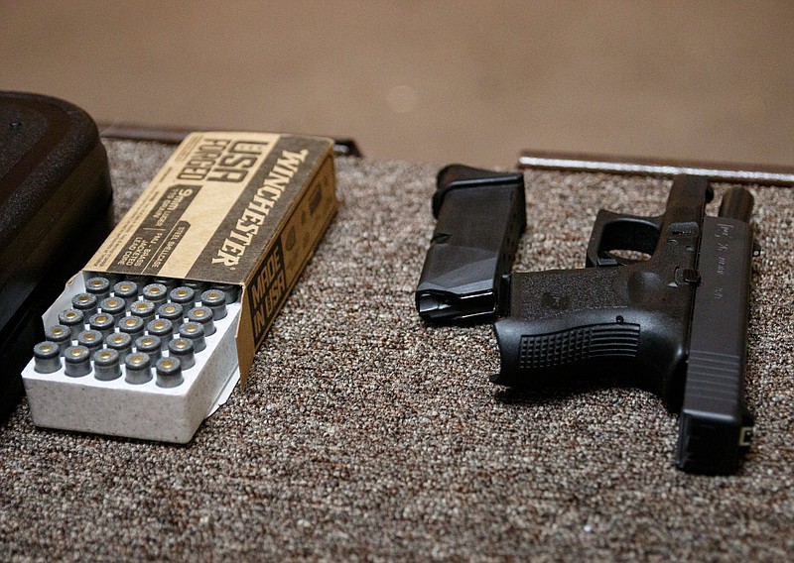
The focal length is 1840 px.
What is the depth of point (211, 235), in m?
0.712
